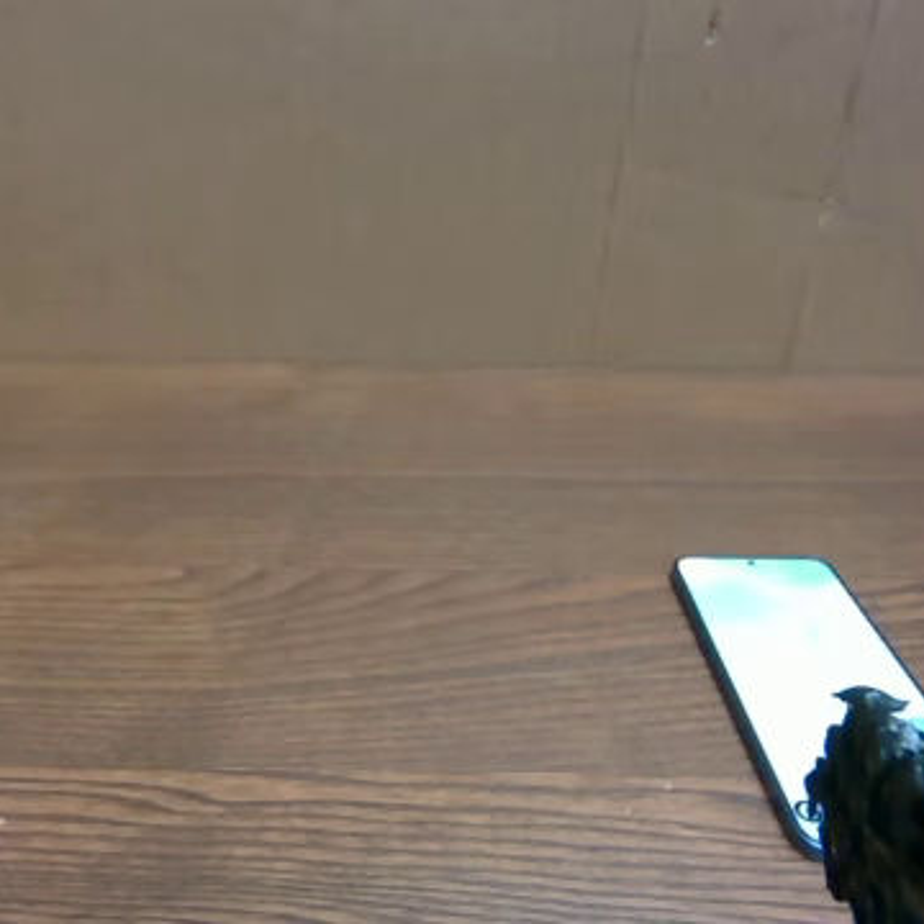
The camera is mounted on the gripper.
the phone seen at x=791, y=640 left-right offset from the fingertips (millimetres; count right as positive): 179
the phone depth from viewpoint (millimetres): 352
